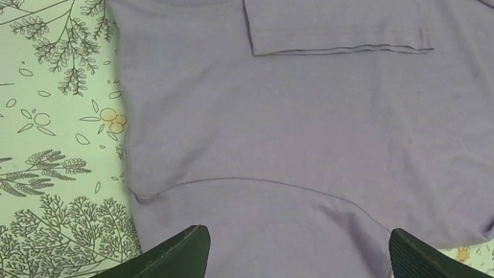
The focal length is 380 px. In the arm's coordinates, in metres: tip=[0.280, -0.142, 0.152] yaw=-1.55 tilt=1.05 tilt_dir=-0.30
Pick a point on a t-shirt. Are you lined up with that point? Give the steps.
T-shirt: at (324, 103)
Where the gripper would land if it went straight down: (207, 230)
Offset right in the image ≈ 0.094 m
Offset up in the image ≈ 0.106 m
Image right, in the arm's axes = (cos(yaw), sin(yaw)) = (cos(-1.55), sin(-1.55)) = (0.021, -1.000)
Image up, in the arm's axes = (-sin(yaw), cos(yaw)) = (1.000, 0.021)
Move = offset right × image right + offset up × image up = 0.094 × (0.021, -1.000) + 0.106 × (1.000, 0.021) = (0.108, -0.092) m
New position = tip + move = (0.280, -0.142) + (0.108, -0.092) = (0.388, -0.234) m
Distance to move = √(0.108² + (-0.092)²) = 0.142 m
Lined up (within 0.02 m)? 0.142 ≥ 0.02, so no
